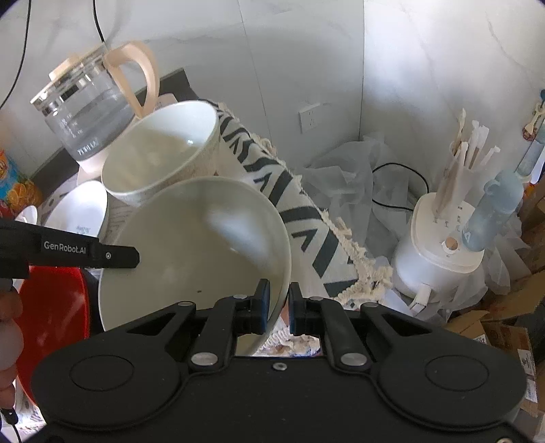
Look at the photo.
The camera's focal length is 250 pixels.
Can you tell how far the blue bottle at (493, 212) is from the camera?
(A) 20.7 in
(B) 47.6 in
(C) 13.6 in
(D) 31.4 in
(C) 13.6 in
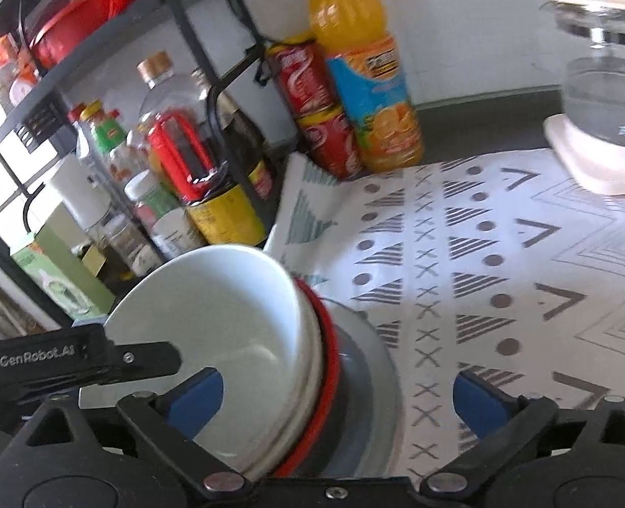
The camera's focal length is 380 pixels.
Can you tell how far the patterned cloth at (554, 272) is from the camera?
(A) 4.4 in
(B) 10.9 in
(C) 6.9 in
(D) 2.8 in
(B) 10.9 in
